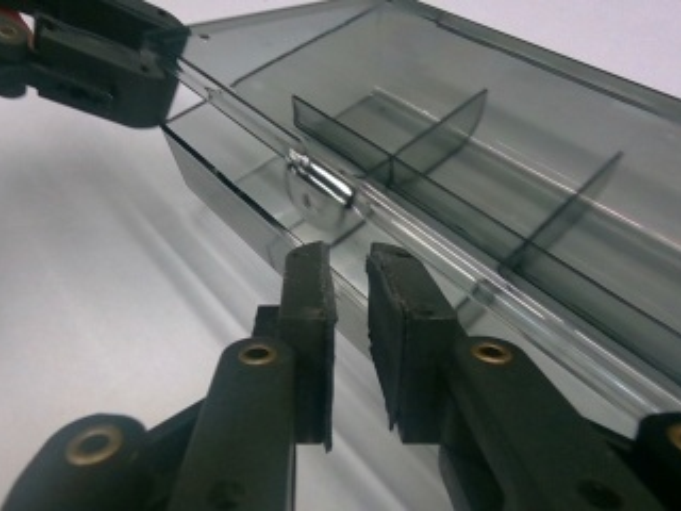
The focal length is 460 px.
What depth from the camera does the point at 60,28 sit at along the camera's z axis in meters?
0.128

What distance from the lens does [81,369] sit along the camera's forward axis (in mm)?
160

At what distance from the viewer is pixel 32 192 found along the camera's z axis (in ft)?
0.705

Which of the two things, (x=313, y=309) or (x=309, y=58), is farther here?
(x=309, y=58)

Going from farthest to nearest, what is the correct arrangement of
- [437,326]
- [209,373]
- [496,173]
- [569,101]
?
[496,173], [569,101], [209,373], [437,326]

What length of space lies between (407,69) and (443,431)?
195mm

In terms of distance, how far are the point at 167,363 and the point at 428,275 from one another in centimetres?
11.2

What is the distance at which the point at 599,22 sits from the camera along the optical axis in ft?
0.909

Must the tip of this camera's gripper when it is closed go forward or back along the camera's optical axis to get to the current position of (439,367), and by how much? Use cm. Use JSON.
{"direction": "back", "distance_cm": 3.8}

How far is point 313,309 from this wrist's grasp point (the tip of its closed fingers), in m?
0.039

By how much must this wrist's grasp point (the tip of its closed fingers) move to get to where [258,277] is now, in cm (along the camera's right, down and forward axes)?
(-3.3, 0.3, 6.8)

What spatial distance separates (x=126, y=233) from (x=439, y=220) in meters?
0.133

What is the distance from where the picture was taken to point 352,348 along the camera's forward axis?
162mm

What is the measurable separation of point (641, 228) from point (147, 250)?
0.198 metres

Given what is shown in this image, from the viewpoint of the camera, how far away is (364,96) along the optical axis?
0.244m

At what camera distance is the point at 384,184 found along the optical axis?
0.191 m

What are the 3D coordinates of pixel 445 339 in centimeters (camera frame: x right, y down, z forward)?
(1.6, 1.3, 7.4)

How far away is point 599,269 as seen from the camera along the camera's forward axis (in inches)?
6.94

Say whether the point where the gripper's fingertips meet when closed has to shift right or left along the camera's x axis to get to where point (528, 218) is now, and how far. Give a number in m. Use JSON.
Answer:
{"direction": "right", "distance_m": 0.075}

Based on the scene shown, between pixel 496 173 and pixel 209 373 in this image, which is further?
pixel 496 173

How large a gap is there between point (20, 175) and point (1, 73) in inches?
4.91

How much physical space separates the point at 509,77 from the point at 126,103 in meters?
0.147

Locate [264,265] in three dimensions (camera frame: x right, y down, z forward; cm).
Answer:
(-3.1, 0.4, 18.4)

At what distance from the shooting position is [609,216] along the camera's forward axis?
191 mm

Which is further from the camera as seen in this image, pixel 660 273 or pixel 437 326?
pixel 660 273

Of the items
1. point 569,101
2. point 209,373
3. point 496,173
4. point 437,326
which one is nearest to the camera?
point 437,326

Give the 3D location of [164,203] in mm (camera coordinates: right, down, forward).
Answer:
(-81, -24, 207)
